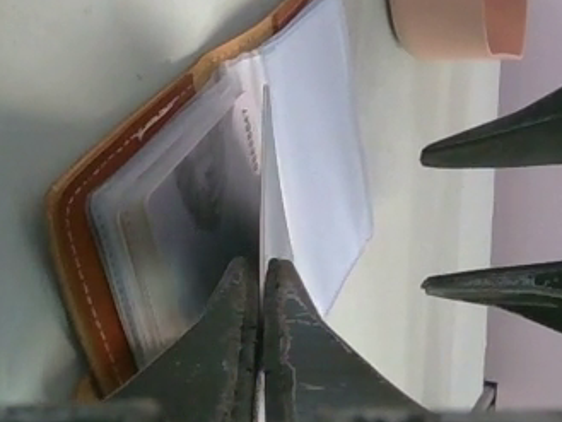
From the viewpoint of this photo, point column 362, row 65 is 31 centimeters away.
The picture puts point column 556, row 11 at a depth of 73 centimeters.
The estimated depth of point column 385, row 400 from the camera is 8 centimeters.
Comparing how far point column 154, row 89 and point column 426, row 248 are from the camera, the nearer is point column 154, row 89.
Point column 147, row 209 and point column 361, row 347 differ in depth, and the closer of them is point column 147, row 209.
